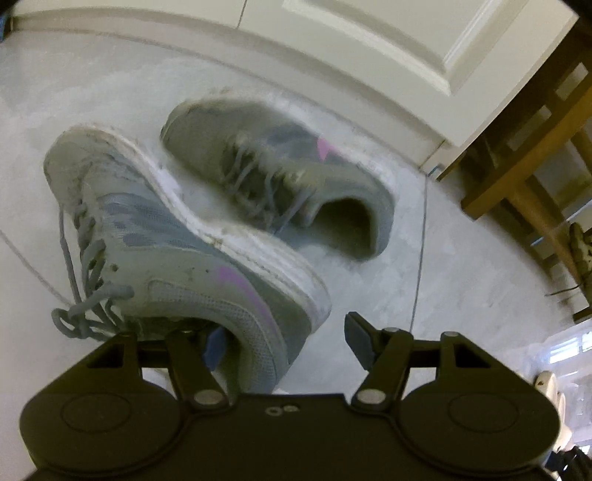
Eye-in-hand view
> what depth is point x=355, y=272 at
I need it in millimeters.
around 280 millimeters
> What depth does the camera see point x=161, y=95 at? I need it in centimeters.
around 30.9 centimeters
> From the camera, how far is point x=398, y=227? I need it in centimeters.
around 33.5 centimeters
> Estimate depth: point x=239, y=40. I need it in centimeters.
around 34.5 centimeters
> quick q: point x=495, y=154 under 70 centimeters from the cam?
yes
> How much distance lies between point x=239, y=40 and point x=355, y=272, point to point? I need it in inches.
around 15.8 inches
